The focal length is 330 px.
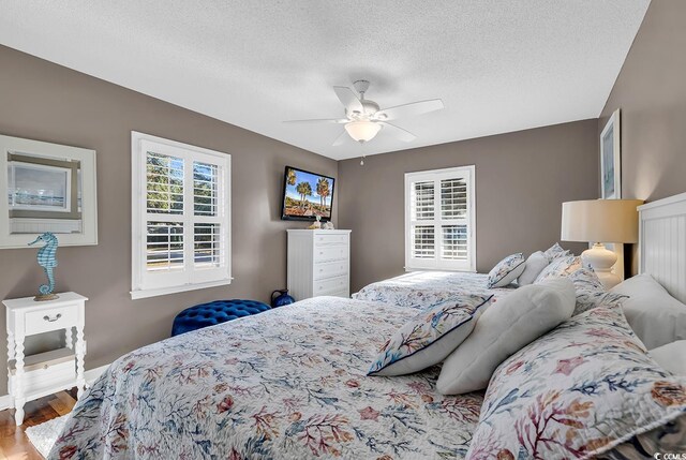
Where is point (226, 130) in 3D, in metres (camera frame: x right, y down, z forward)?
(-1.38, -1.18, 3.95)

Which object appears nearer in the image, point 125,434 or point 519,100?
point 125,434

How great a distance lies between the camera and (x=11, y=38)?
89.9 inches

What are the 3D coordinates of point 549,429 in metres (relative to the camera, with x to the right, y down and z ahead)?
(0.36, 0.35, 0.58)

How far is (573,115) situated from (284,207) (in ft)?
12.0

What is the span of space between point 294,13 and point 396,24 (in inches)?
25.0

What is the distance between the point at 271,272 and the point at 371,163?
239 cm

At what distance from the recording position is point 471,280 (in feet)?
12.3

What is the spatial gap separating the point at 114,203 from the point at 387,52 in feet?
8.64

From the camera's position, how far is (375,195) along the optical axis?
17.8ft

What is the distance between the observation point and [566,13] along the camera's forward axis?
201 centimetres

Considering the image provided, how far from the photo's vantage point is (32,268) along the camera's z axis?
2496 millimetres

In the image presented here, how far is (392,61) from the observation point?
2.53m

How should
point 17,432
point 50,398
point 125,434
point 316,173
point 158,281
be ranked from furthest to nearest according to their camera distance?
point 316,173 > point 158,281 > point 50,398 > point 17,432 > point 125,434

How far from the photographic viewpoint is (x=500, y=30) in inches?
85.4

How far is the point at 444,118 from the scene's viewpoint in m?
3.76

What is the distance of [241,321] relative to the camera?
202 cm

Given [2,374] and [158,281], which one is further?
[158,281]

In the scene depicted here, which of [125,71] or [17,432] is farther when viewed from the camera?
[125,71]

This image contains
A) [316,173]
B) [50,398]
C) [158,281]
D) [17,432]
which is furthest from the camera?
[316,173]

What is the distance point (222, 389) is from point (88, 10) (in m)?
2.32

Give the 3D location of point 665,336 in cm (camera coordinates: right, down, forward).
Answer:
(112, 37, 115)

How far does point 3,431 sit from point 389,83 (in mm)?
3697
